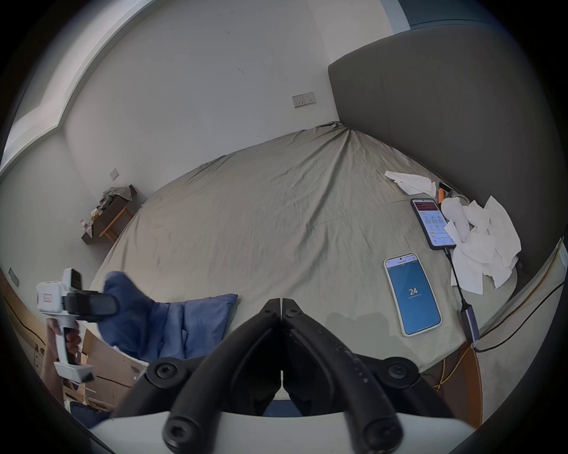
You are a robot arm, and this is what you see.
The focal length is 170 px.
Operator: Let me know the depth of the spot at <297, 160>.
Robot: 29.6 inches.
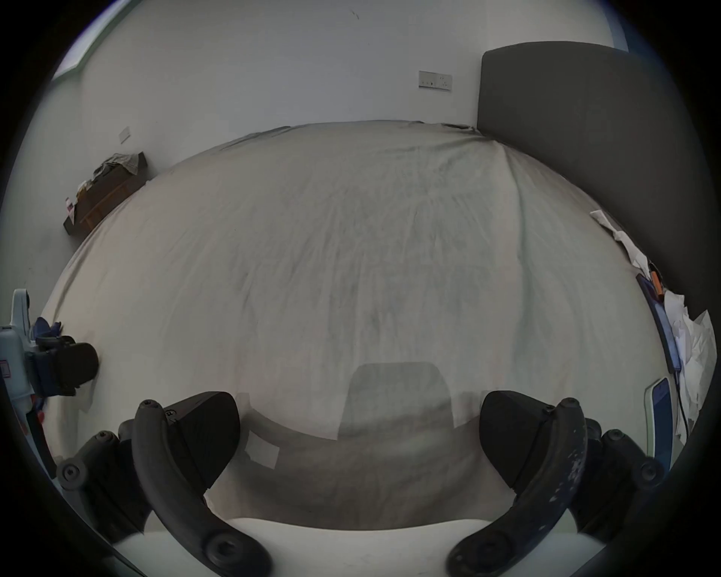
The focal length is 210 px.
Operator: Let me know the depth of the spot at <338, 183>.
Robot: 9.6 inches.
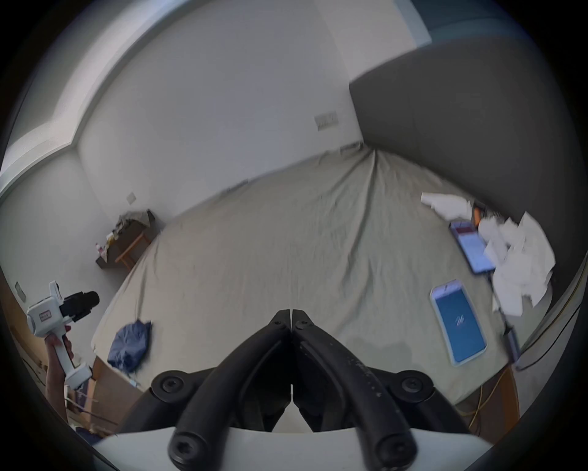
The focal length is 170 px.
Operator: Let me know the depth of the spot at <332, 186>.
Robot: 29.1 inches.
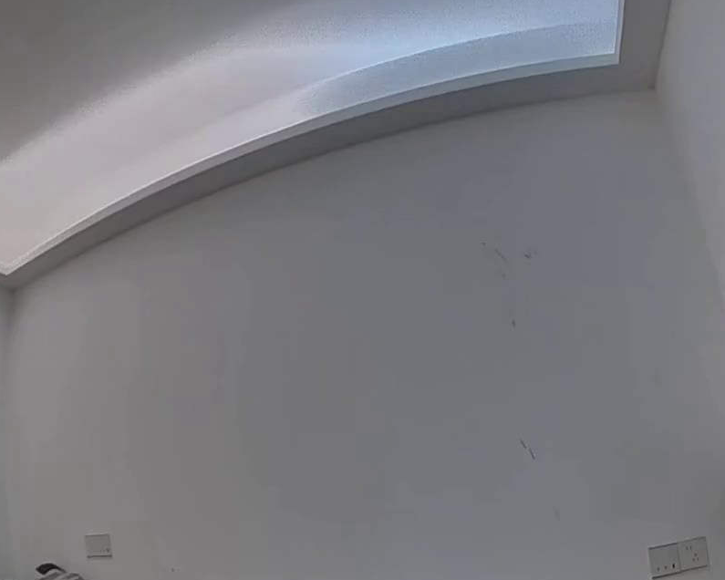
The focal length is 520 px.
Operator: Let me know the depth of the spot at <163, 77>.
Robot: 84.8 inches.
